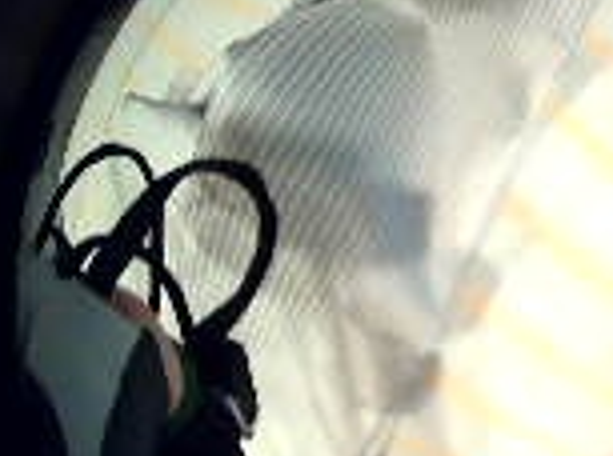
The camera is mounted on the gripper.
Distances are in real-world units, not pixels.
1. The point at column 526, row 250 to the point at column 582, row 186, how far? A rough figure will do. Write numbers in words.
two inches
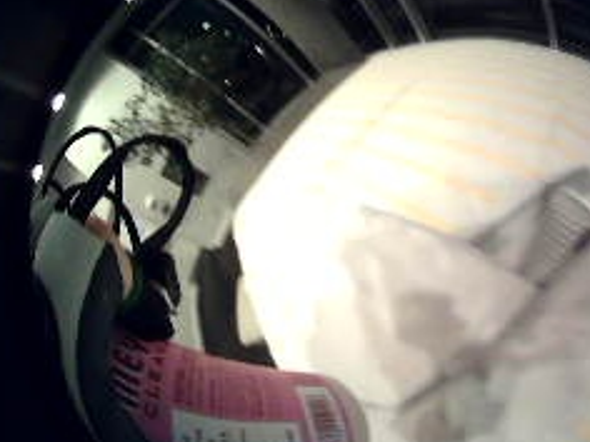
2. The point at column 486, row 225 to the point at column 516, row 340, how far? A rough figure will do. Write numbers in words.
five inches
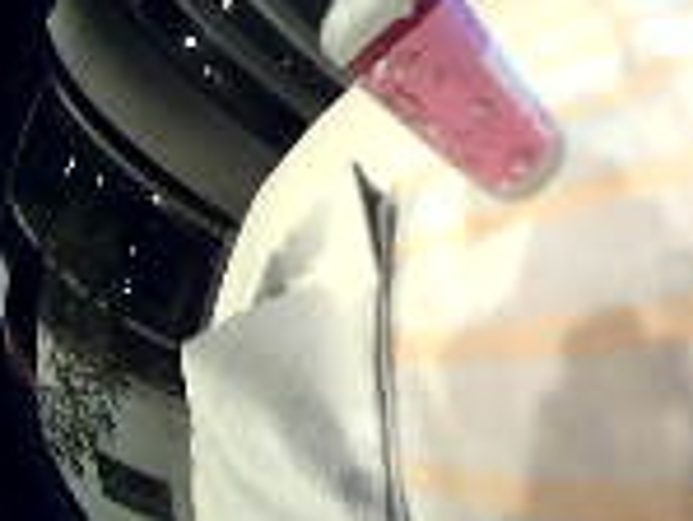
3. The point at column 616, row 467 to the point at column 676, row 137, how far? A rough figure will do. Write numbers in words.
six inches
